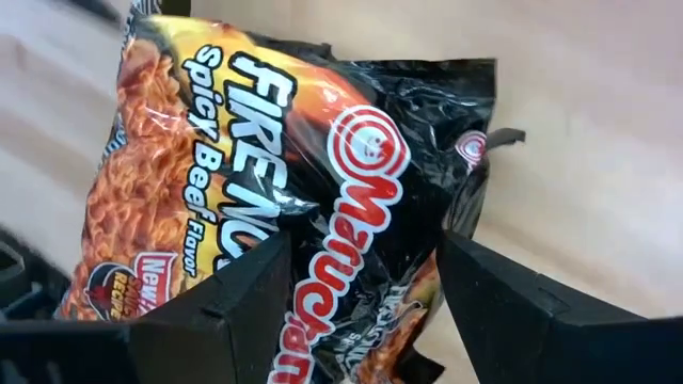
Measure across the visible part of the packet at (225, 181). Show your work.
Real size ≈ 10.8 cm
Edges: (105, 150), (439, 236)
Apparent size = √((439 - 105)² + (236 - 150)²) = 345 px
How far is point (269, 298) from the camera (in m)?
0.08
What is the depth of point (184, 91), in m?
0.10
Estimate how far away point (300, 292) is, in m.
0.10
